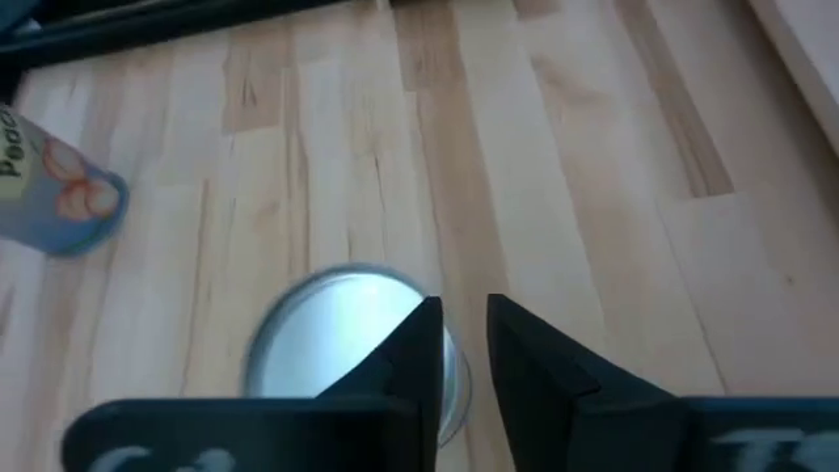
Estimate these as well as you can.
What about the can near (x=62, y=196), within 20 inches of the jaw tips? Yes
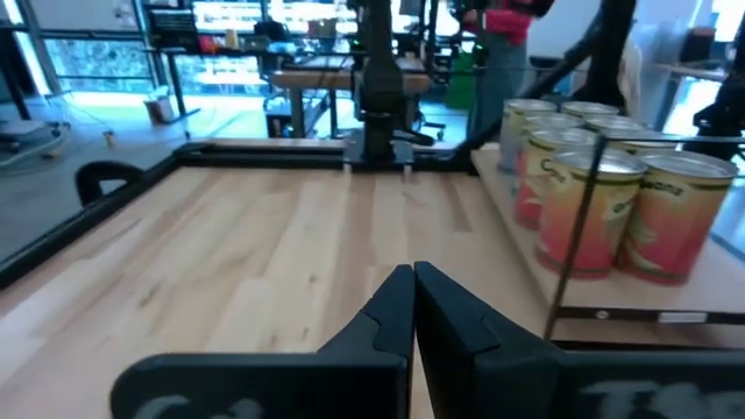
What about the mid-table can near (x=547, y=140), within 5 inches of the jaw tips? No
